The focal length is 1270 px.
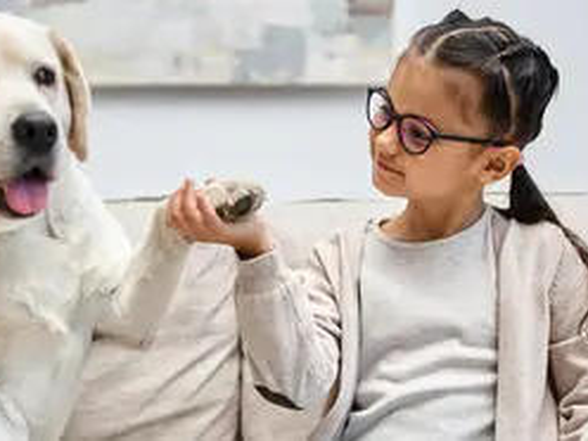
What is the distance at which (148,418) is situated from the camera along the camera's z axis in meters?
1.74

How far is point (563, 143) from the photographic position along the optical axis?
2.10 m

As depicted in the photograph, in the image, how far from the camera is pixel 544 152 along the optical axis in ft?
6.89

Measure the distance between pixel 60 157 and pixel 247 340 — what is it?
0.83ft

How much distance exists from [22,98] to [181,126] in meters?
0.89

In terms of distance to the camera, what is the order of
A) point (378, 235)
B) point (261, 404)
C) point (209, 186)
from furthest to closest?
1. point (261, 404)
2. point (378, 235)
3. point (209, 186)

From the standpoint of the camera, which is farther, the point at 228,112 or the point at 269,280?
the point at 228,112

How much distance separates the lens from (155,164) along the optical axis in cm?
208

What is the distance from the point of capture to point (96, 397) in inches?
68.3

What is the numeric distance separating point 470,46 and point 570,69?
0.92 meters

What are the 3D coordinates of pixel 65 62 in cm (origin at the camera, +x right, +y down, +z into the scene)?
(-24, -16, 131)

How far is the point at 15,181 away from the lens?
119 centimetres

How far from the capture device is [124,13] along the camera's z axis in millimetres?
2041

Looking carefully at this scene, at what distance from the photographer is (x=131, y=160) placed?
2074 millimetres

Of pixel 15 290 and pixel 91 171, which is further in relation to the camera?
pixel 91 171

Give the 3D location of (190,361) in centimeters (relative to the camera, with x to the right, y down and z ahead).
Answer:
(-15, 20, 178)

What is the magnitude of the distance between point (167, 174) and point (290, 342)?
3.18 ft

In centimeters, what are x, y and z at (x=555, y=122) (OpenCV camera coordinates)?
(43, -16, 210)

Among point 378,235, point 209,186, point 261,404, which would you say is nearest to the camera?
point 209,186

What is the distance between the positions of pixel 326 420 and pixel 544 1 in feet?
3.54

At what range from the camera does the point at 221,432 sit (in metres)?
1.78

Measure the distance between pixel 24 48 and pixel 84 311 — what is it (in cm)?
28

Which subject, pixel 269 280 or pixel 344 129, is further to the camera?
pixel 344 129
